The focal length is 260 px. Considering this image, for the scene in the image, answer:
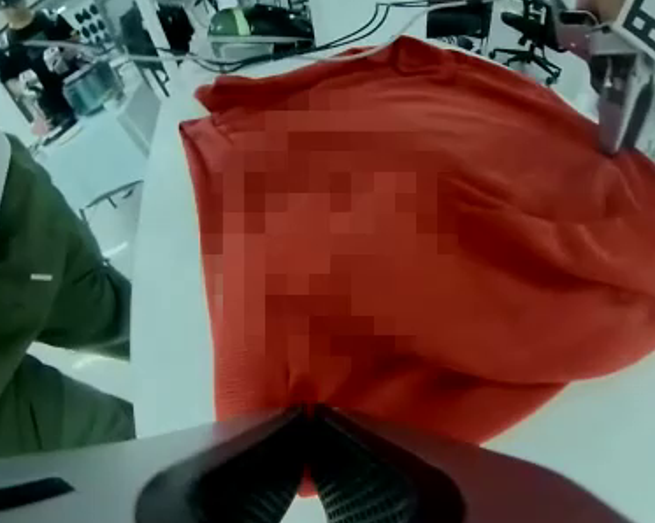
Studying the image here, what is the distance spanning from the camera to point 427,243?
0.152 m

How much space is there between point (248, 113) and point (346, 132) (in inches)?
5.02

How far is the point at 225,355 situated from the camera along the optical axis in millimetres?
128

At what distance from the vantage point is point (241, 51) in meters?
0.766

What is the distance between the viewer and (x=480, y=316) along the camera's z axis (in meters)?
0.134

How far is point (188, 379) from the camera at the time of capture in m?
0.122

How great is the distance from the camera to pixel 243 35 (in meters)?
0.722

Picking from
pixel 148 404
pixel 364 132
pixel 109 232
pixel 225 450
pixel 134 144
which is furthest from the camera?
pixel 109 232

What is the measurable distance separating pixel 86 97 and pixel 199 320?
1.467 m

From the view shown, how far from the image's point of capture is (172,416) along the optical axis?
11.0 centimetres

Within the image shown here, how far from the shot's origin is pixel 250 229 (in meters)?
0.166

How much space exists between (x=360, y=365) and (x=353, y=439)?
0.051m

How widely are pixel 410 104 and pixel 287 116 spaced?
0.416 ft

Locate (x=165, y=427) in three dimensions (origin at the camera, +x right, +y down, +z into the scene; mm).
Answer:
(-82, 84, 107)

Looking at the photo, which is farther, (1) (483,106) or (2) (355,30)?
(2) (355,30)

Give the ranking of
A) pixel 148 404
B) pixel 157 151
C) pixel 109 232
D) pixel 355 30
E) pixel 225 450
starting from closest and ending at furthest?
pixel 225 450
pixel 148 404
pixel 157 151
pixel 355 30
pixel 109 232

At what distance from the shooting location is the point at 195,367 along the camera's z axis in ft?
0.412

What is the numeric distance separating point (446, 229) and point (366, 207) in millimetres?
51

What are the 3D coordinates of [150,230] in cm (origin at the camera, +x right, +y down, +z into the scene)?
(-14.6, -2.7, 19.2)

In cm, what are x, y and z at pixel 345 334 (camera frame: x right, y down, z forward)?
(0.9, 3.7, 13.2)

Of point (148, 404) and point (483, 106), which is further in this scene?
point (483, 106)

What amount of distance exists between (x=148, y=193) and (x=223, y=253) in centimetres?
13.9

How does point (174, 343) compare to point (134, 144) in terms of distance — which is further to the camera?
point (134, 144)
